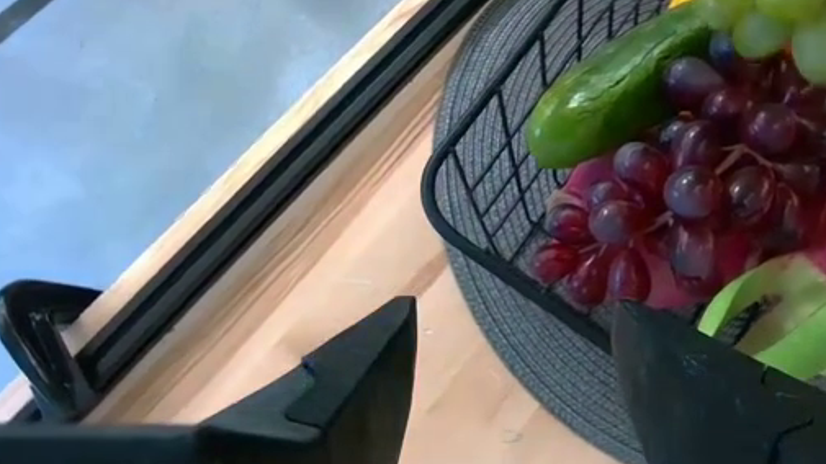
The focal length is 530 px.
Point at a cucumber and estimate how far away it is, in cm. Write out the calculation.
Position in the image: (601, 105)
Opposite edges: (530, 149), (708, 36)
Size in the image = sqrt((708 - 530)**2 + (149 - 36)**2) = 211 px
Physical size ~ 8.2 cm
Depth = focal length * physical size / size in the image = 530 * 8.2 / 211 = 20.6 cm
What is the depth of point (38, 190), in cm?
128.0
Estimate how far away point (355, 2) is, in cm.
140.7
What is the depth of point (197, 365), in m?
0.291
